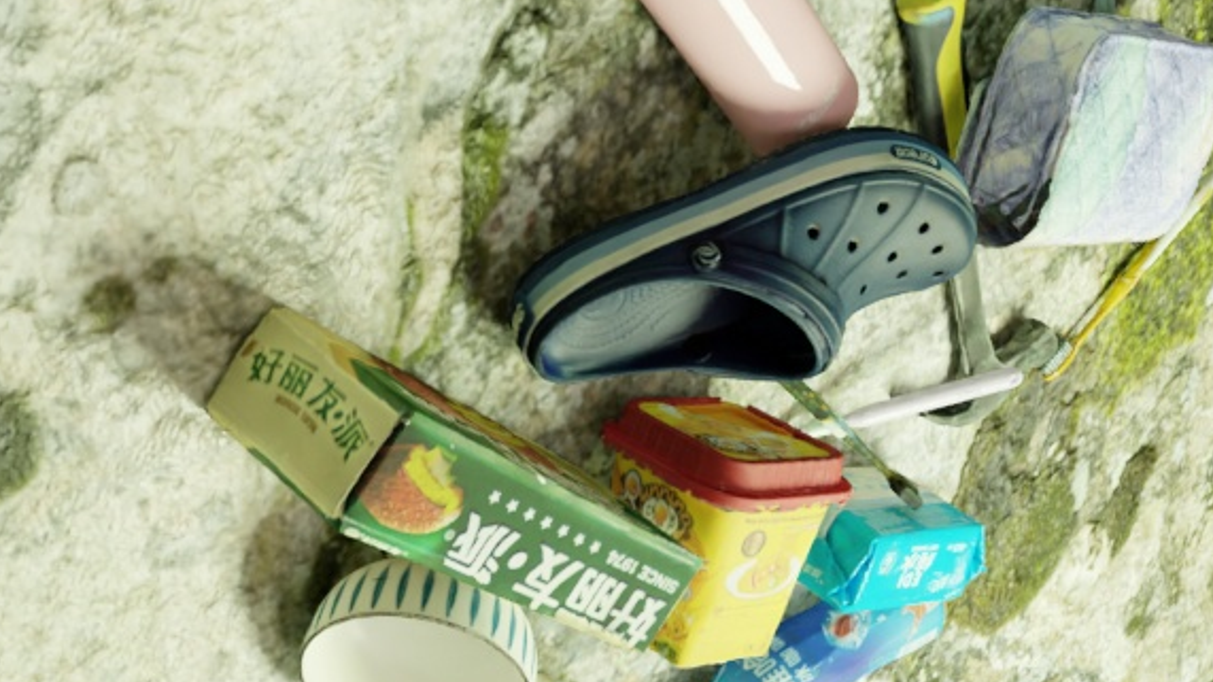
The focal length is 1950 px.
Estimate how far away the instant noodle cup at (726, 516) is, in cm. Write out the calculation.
Endpoints: (713, 396), (713, 665)
True size ≈ 14.7 cm
Size in pixels = 665 - 396 = 269 px
Distance = focal length · true size / size in pixels = 1950 · 14.7 / 269 = 106.6 cm
